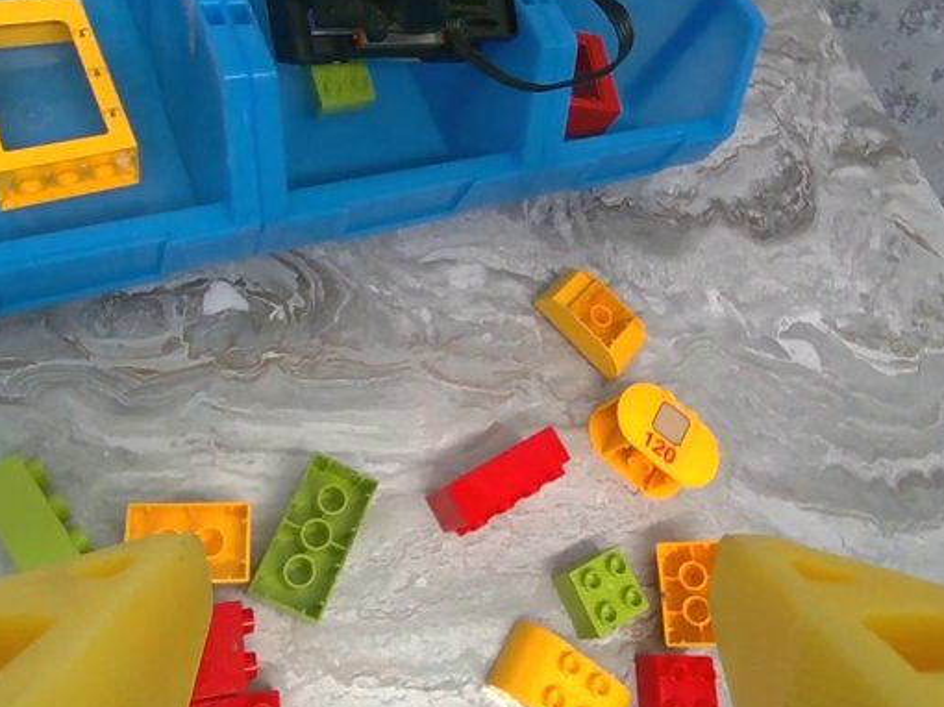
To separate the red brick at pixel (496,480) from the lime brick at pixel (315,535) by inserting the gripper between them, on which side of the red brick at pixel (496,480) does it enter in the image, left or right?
left
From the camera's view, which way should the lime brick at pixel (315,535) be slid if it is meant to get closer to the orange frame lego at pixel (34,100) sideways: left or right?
left
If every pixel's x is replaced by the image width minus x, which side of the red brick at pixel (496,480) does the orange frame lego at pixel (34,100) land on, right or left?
right
